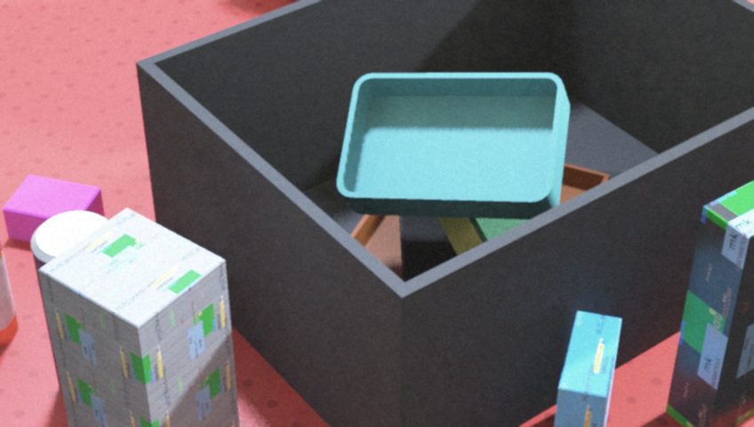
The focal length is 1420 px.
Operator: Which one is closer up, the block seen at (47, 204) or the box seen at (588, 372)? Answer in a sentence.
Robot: That would be the box.
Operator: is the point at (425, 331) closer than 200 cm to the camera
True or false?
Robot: True.
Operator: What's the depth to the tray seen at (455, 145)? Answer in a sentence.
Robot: That's 97.5 cm.
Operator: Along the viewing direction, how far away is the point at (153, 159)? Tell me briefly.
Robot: Roughly 101.8 cm.
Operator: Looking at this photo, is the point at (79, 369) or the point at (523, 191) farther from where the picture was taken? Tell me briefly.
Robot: Farther: the point at (523, 191)
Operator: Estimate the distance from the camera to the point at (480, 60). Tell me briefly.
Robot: 118.4 cm.
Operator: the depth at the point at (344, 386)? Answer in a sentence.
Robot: The camera is 89.7 cm from the point at (344, 386).
